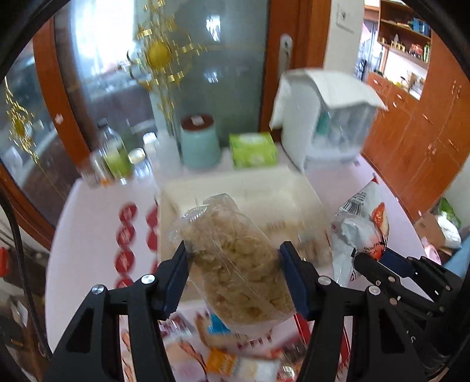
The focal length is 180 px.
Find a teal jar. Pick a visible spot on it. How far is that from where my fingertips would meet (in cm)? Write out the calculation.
Where the fingertips would meet: pixel (233, 246), depth ≈ 13.1 cm
Teal jar: pixel (201, 153), depth ≈ 46.1 cm
Forward = object depth - fingertip depth = 46.1 - 13.1 = 33.0 cm
Right of the fingertips ≈ -8.4 cm
Down from the fingertips ≈ -15.6 cm
Total distance = sqrt(forward^2 + right^2 + down^2) = sqrt(33.0^2 + (-8.4)^2 + (-15.6)^2) = 37.5 cm
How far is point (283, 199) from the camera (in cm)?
43.8
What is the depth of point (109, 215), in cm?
40.1
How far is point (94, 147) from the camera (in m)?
0.445
